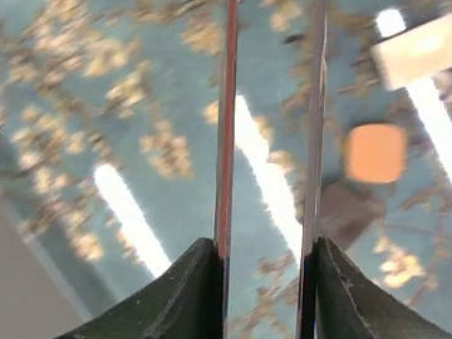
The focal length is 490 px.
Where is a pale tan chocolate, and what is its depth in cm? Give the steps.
Location: (435, 47)
Edges: (413, 29), (431, 75)
Apparent size = sqrt((431 - 413)^2 + (75 - 29)^2) = 49 px
Real size: about 2.1 cm
Depth = focal length * real size / apparent size = 490 * 2.1 / 49 = 21.0 cm
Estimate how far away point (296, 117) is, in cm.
23.6
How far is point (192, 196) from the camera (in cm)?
25.3
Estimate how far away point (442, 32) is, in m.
0.204
